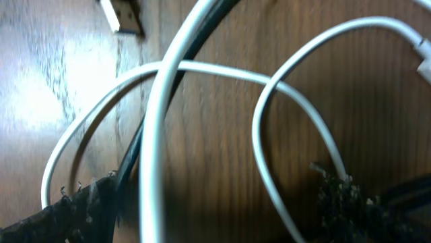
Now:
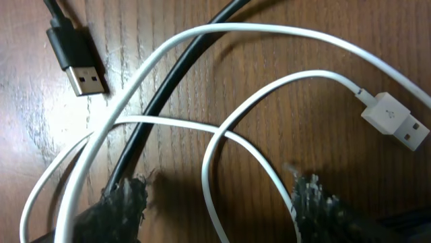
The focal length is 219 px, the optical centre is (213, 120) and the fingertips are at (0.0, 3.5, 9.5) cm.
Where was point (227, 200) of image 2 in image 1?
[273, 158]
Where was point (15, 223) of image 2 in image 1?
[31, 184]
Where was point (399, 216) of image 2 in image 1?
out of view
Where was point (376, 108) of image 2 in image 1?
out of view
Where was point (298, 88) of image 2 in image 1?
[355, 38]
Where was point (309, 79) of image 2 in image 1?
[367, 29]
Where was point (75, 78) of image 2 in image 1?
[113, 10]
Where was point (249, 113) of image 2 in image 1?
[302, 63]
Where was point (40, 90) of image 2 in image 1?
[60, 30]
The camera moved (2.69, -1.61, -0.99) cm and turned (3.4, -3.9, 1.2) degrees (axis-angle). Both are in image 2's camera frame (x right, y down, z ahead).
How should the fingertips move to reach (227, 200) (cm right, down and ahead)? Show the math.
In image 1: (273, 158)
Lens distortion: small
Without the rotation = (273, 158) rotated by (-3.4, 3.9, -1.2) degrees = (291, 171)
Shift in x = 291 - 227 = 64 px
Pixels from centre = 291 - 213 = 78 px
Depth = (focal length · move right - pixels from centre · move ahead) / shift = (219 · 2.69 - 78 · (-0.99)) / 64 = (589.11 - (-77.22)) / 64 = 666.33 / 64 = 10.4 cm
Right of the camera = (x - centre x) · depth / focal length = (227 - 213) · 10.4 / 219 = 0.7 cm
Down from the camera = (y - centre y) · depth / focal length = (200 - 120) · 10.4 / 219 = 3.8 cm
Offset = (right, down, depth) - fingertips = (0.7, 3.8, 10.4) - (0.0, 3.5, 9.5) = (0.7, 0.3, 0.9) cm
If I closed now, would that point be between the fingertips? maybe
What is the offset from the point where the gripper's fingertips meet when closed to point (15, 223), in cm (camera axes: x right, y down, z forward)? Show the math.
In image 1: (31, 184)
Lens distortion: small
Without the rotation = (31, 184) rotated by (-3.4, 3.9, -1.2) degrees = (53, 198)
Shift in x = 53 - 15 = 38 px
Pixels from centre = 53 - 213 = -160 px
Depth = (focal length · move right - pixels from centre · move ahead) / shift = (219 · 2.69 - (-160) · (-0.99)) / 38 = (589.11 - 158.4) / 38 = 430.71 / 38 = 11.3 cm
Right of the camera = (x - centre x) · depth / focal length = (15 - 213) · 11.3 / 219 = -10.2 cm
Down from the camera = (y - centre y) · depth / focal length = (223 - 120) · 11.3 / 219 = 5.3 cm
Offset = (right, down, depth) - fingertips = (-10.2, 5.3, 11.3) - (0.0, 3.5, 9.5) = (-10.2, 1.8, 1.8) cm
If I closed now, would that point be between the fingertips? no
